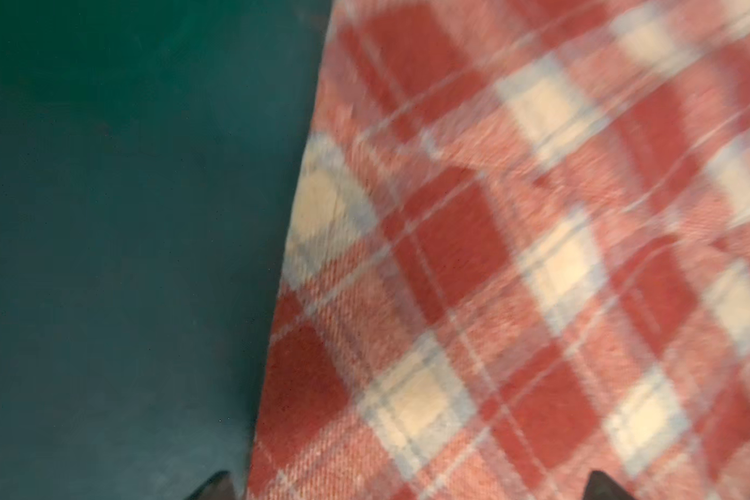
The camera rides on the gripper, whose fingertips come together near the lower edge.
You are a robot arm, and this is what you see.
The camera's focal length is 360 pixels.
Operator: Which way should I jog the tool to line it up with the cloth seen at (454, 260), left or right?
A. right
B. left
Robot: A
Operator: Is the gripper going to be short of the cloth seen at (454, 260) even after moving 7 cm in the direction it points?
A. No
B. Yes
Robot: B
Operator: image from the wrist: is it up or down to get on the cloth seen at (454, 260)
A. down
B. up
Robot: B
